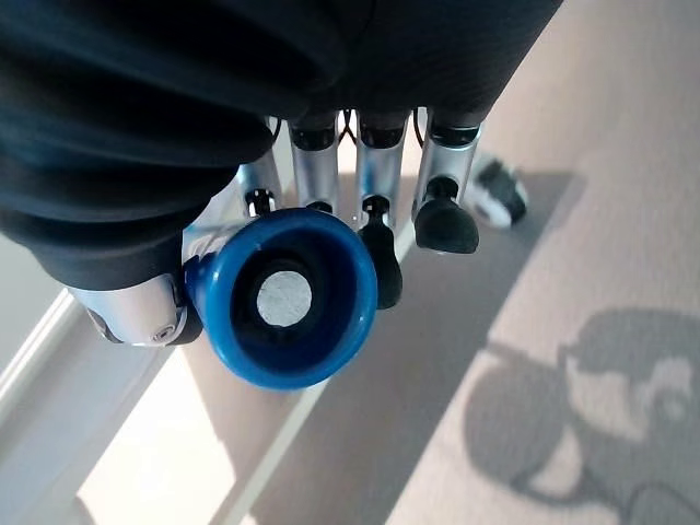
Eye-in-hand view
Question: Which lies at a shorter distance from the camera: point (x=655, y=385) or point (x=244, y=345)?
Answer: point (x=244, y=345)

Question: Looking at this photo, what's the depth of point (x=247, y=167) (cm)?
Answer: 13.7

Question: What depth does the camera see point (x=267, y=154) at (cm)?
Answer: 13.9

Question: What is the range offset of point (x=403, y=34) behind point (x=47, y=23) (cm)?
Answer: 2.7

